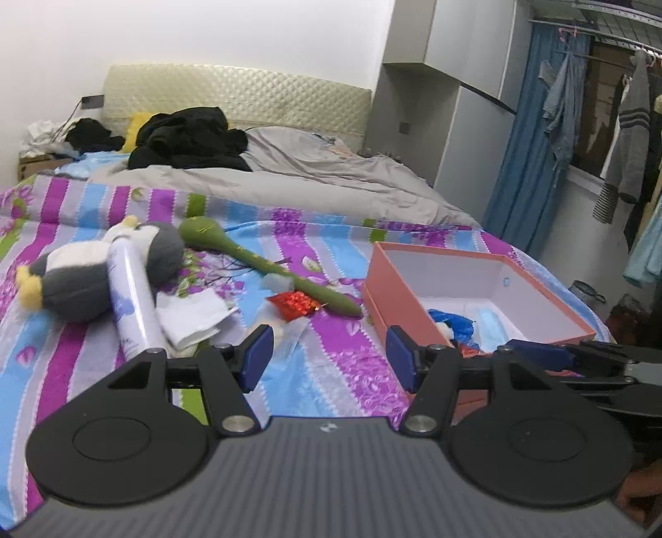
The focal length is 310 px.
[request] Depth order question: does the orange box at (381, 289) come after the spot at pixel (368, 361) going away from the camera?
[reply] Yes.
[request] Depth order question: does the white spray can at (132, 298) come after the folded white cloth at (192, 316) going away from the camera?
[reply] No.
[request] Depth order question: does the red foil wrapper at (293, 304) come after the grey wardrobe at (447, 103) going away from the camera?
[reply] No.
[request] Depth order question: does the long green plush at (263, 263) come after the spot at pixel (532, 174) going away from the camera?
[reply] No.
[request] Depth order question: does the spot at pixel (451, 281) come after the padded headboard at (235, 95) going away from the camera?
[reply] No.
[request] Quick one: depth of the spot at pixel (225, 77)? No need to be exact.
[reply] That's 165 cm.
